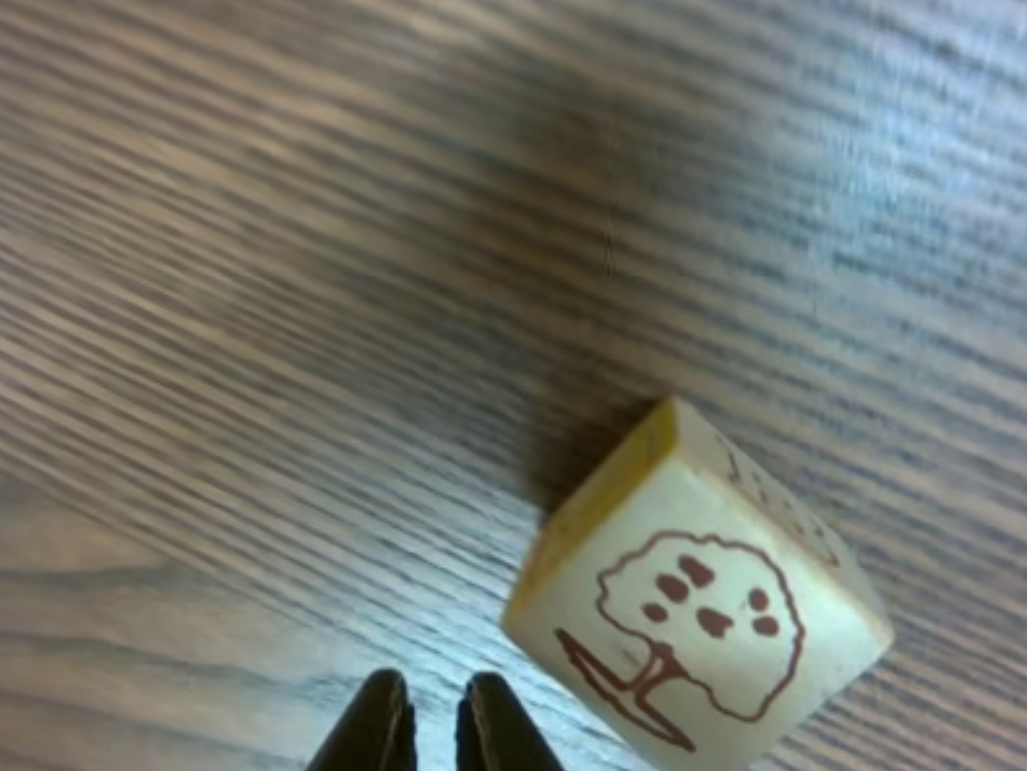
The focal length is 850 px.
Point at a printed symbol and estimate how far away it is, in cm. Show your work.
Position in the image: (694, 592)
Edge pixels: (618, 560), (767, 709)
Span in pixels = √((767 − 618)² + (709 − 560)²) = 211 px
Real span ≈ 2.3 cm
Distance from the camera = focal length × real span / span in pixels = 850 × 2.3 / 211 = 9.3 cm
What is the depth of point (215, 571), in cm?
14.0
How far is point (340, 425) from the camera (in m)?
0.128
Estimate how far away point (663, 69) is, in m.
0.106
